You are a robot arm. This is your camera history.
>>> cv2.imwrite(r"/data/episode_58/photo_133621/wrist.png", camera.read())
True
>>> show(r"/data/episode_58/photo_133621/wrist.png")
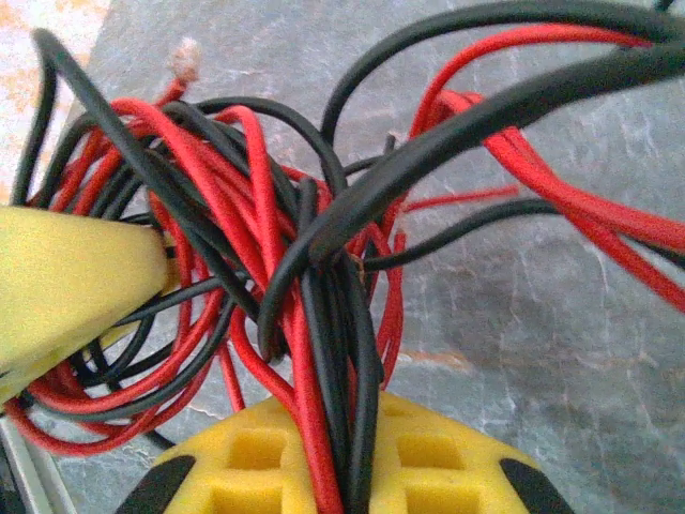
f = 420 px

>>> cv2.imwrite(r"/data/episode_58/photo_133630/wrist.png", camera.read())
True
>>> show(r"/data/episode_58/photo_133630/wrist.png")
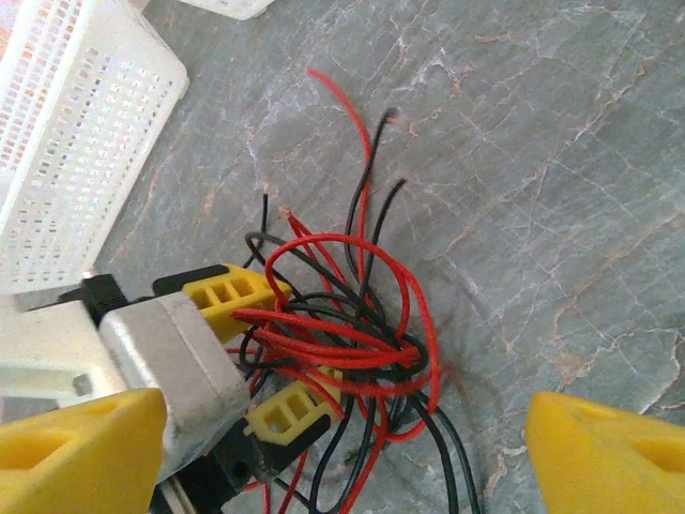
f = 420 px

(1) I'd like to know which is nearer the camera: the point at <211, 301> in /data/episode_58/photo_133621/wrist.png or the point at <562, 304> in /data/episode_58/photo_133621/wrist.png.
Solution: point at <211, 301> in /data/episode_58/photo_133621/wrist.png
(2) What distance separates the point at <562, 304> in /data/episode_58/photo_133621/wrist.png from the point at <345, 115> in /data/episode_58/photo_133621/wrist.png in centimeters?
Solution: 13.3
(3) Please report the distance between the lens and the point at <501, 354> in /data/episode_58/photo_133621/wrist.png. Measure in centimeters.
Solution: 13.4
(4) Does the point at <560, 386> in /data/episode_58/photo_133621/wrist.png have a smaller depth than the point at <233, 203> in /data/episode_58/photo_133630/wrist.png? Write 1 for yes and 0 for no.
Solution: 1
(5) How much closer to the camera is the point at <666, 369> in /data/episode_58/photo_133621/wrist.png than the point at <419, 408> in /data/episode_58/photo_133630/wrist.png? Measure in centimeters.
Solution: 7.3
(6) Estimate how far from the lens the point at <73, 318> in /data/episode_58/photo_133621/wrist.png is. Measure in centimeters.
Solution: 8.4
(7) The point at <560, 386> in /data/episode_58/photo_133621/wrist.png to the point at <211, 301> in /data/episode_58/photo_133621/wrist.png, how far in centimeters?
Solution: 10.1
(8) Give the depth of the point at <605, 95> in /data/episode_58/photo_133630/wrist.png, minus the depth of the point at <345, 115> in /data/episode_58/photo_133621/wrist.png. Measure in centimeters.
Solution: -3.8
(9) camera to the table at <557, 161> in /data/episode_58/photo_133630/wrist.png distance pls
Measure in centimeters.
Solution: 17.5
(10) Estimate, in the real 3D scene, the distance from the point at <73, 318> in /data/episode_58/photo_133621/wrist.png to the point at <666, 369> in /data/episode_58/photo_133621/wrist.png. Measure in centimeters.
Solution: 14.2
